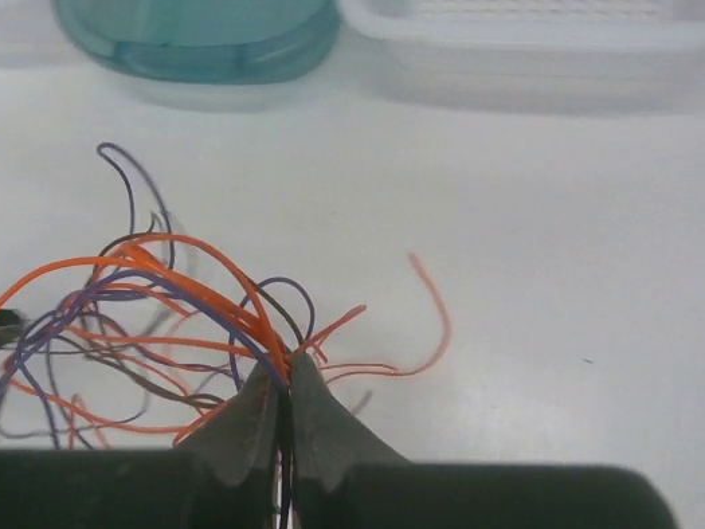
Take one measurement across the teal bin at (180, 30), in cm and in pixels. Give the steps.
Physical size ≈ 21.5 cm
Edge pixels: (65, 30), (336, 30)
Size in the image = 336 - 65 = 271 px
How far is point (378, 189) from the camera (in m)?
0.431
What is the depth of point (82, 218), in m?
0.483
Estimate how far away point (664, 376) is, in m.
0.363
